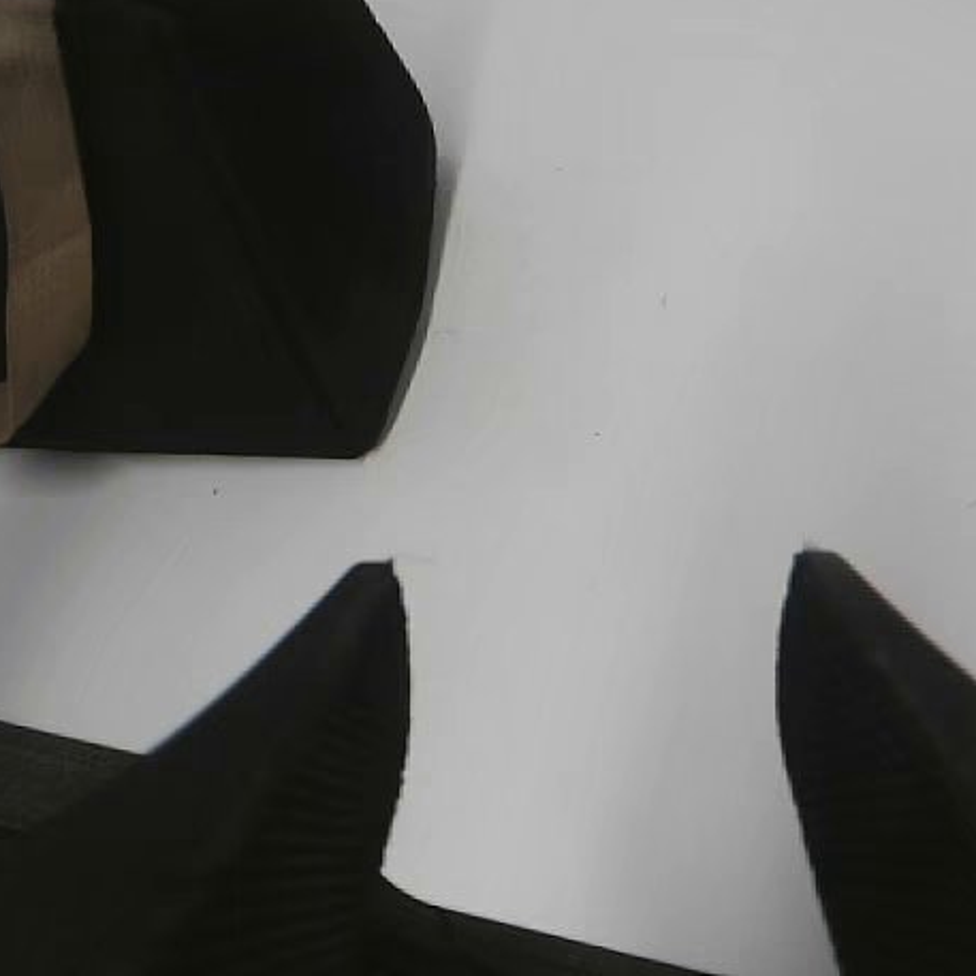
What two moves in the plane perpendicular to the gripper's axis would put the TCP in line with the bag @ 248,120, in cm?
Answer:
Left by 9.9 cm; up by 2.6 cm
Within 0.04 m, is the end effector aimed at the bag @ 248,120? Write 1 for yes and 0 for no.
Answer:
0
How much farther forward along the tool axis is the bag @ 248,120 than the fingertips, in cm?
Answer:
About 22.7 cm
